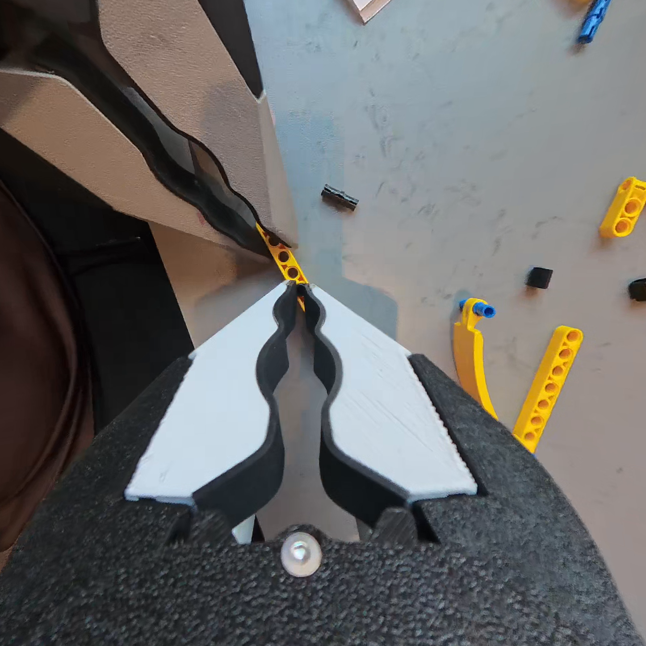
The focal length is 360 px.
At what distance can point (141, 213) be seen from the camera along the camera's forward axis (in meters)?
0.120

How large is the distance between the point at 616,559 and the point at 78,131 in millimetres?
286

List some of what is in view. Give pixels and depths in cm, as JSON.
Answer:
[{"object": "curved yellow panel", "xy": [469, 354], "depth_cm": 14.9}, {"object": "small black pin", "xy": [339, 198], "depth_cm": 15.4}, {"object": "long yellow beam", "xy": [551, 382], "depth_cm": 16.6}]

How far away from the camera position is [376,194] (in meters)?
0.159

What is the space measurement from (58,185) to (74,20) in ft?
0.149

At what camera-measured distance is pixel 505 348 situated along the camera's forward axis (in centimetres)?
16.9

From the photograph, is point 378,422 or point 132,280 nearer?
point 378,422

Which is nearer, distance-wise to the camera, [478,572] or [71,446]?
[478,572]

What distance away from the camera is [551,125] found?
6.04 inches

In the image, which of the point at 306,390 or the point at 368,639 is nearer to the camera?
the point at 368,639

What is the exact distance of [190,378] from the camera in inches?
3.41

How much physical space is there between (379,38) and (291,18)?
0.122 feet

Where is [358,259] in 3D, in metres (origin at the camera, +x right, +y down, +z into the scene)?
(0.015, -0.028, 0.163)

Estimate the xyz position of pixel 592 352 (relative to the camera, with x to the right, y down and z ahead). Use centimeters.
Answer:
(12.0, 1.3, 16.9)

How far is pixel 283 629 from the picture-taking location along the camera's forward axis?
4.4 cm

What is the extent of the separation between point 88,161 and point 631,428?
0.244m

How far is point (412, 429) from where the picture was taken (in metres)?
0.077

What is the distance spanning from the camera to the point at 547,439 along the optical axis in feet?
0.577
